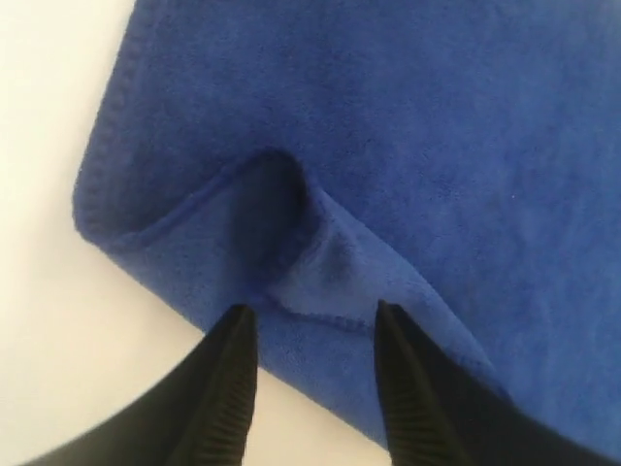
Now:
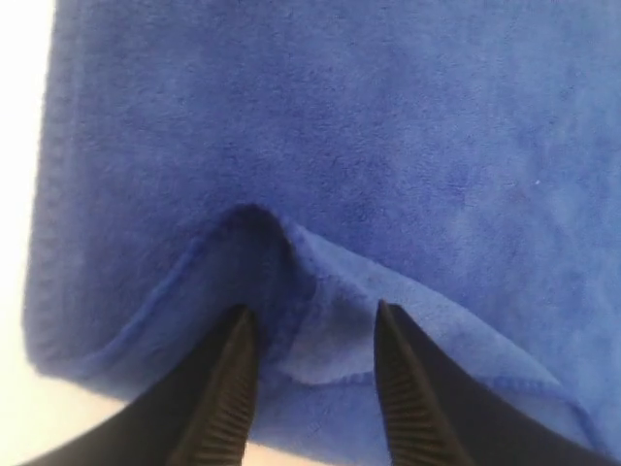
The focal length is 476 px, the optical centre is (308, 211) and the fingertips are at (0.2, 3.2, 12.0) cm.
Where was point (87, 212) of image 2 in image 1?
[143, 122]
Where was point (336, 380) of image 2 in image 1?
[313, 314]
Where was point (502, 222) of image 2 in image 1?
[475, 223]
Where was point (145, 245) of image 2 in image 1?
[182, 162]
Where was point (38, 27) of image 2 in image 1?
out of view
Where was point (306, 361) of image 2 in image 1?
[294, 289]
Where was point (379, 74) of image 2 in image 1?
[403, 70]
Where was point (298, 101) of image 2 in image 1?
[332, 75]
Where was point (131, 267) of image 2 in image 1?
[167, 177]
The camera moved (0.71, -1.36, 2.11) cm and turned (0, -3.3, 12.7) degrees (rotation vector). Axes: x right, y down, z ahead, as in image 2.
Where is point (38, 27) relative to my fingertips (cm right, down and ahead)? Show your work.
Same point in image 1: out of view, so can't triangulate
Estimated depth ≈ 10.9 cm
Right of the camera = (x − centre x) × depth / focal length = (38 − 308) × 10.9 / 476 = -6.2 cm
Down from the camera = (y − centre y) × depth / focal length = (27 − 211) × 10.9 / 476 = -4.2 cm
Offset = (right, down, depth) − fingertips = (-6.2, -4.2, 10.9) − (0.2, 3.2, 12.0) = (-6.4, -7.4, -1.1) cm
Between the fingers? no
